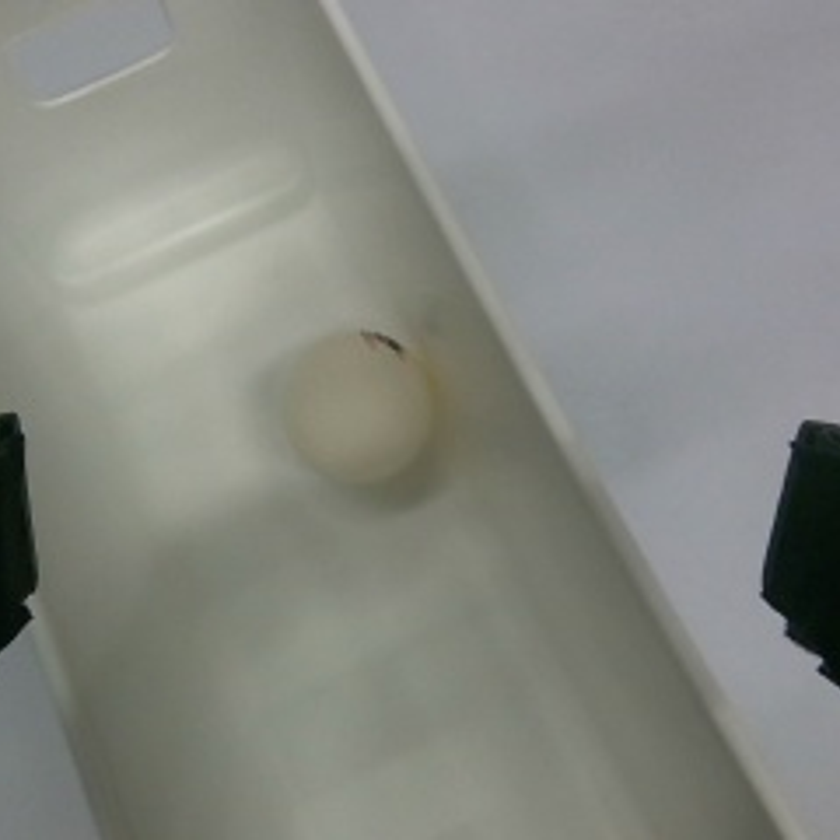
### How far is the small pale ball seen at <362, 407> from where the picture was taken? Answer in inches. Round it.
The small pale ball seen at <362, 407> sits about 9 in away.

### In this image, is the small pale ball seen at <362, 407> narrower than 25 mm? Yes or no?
No

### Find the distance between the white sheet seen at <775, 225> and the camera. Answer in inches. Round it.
It's 9 in away.

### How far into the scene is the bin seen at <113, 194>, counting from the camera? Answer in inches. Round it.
It's roughly 9 in from the lens.

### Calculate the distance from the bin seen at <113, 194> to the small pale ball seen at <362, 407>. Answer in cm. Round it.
Somewhere around 10 cm.

